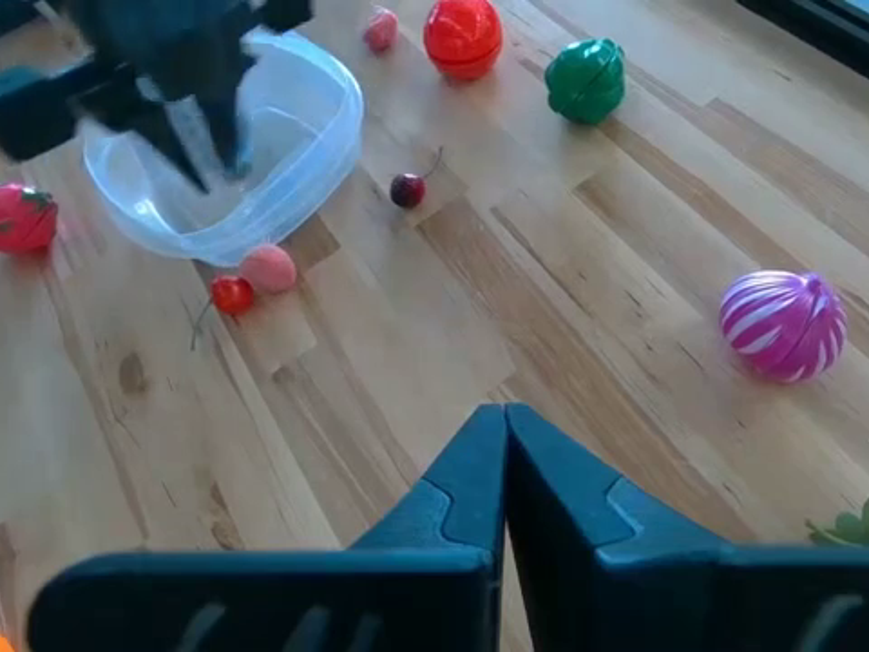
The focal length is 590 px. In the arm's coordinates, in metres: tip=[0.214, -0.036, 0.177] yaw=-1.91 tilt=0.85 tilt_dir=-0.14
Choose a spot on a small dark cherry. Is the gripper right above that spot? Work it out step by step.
Small dark cherry: at (408, 189)
Spot straight below the gripper: (560, 551)
Error right in the image ≈ -0.078 m
Error up in the image ≈ 0.222 m
Image right, in the arm's axes = (cos(yaw), sin(yaw)) = (cos(-1.91), sin(-1.91)) = (-0.333, -0.943)
Image up, in the arm's axes = (-sin(yaw), cos(yaw)) = (0.943, -0.333)
Move = error right · image right + error up · image up = -0.078 · (-0.333, -0.943) + 0.222 · (0.943, -0.333) = (0.235, 0.000) m
New position = tip + move = (0.214, -0.036) + (0.235, 0.000) = (0.449, -0.036) m
Distance to move = √(0.235² + 0.000²) = 0.235 m
Lined up (within 0.02 m)? 0.235 ≥ 0.02, so no
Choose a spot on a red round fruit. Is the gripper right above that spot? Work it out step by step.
Red round fruit: at (460, 35)
Spot straight below the gripper: (560, 551)
Error right in the image ≈ -0.039 m
Error up in the image ≈ 0.337 m
Image right, in the arm's axes = (cos(yaw), sin(yaw)) = (cos(-1.91), sin(-1.91)) = (-0.333, -0.943)
Image up, in the arm's axes = (-sin(yaw), cos(yaw)) = (0.943, -0.333)
Move = error right · image right + error up · image up = -0.039 · (-0.333, -0.943) + 0.337 · (0.943, -0.333) = (0.331, -0.075) m
New position = tip + move = (0.214, -0.036) + (0.331, -0.075) = (0.545, -0.111) m
Distance to move = √(0.331² + (-0.075)²) = 0.339 m
Lined up (within 0.02 m)? 0.339 ≥ 0.02, so no
